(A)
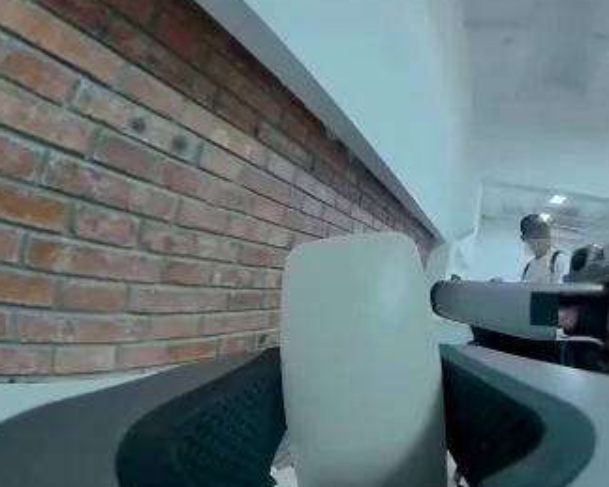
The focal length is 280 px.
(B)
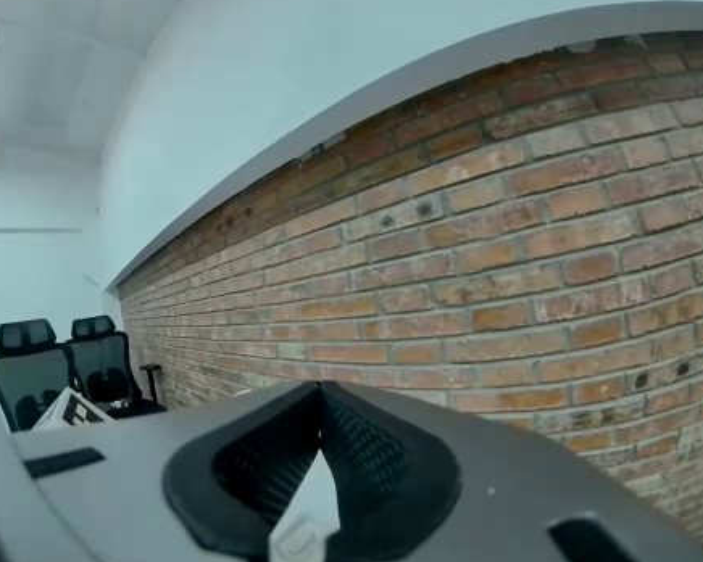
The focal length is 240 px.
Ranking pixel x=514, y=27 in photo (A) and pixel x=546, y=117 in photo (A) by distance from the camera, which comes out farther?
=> Pixel x=546, y=117 in photo (A)
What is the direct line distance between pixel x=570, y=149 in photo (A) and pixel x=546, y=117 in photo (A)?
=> About 0.43 m
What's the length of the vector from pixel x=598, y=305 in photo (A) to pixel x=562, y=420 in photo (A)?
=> About 0.14 m
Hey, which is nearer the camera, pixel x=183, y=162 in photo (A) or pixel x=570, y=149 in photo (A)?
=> Pixel x=183, y=162 in photo (A)
